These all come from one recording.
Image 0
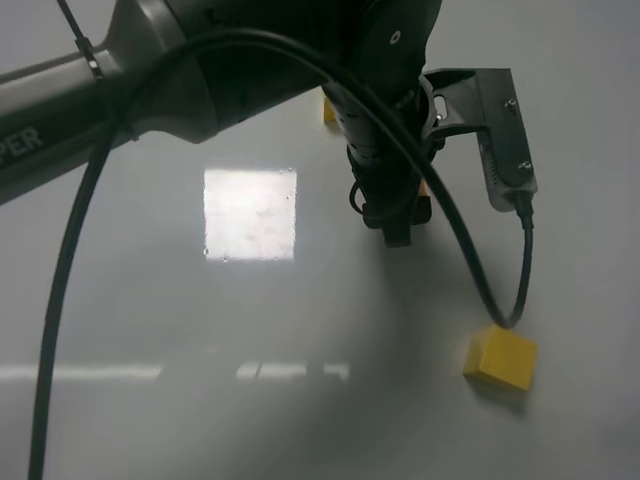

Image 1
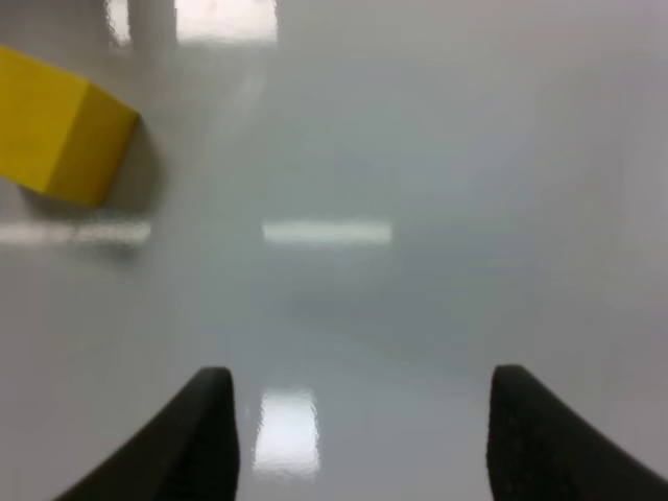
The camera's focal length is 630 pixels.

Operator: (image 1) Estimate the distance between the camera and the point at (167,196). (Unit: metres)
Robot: Around 0.249 m.
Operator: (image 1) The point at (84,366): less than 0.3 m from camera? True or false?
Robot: true
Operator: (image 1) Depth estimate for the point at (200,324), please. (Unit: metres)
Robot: Looks like 0.252 m.
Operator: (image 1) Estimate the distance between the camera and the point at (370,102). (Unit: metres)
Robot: 0.257 m.
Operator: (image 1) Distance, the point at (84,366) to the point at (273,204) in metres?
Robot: It comes to 0.097 m.
